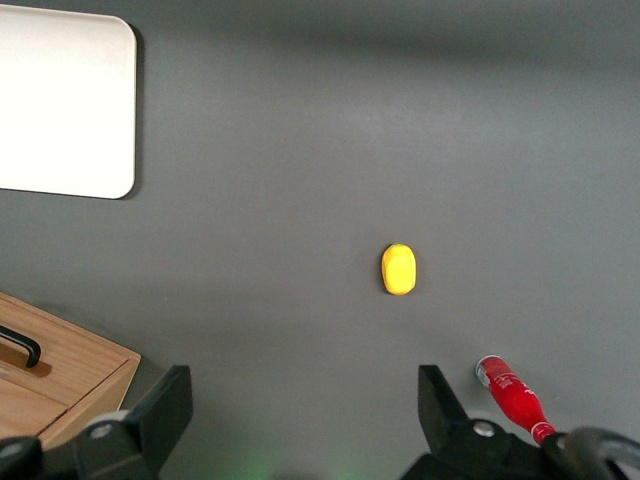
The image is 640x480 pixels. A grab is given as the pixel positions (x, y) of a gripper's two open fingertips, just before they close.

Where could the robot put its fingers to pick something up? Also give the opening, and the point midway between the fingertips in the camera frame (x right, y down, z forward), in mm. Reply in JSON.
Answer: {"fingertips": [[507, 430], [556, 407]], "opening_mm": 71, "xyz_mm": [275, 238, 507]}

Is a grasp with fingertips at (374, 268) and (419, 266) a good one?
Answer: Yes

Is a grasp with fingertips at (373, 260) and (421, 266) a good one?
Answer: Yes

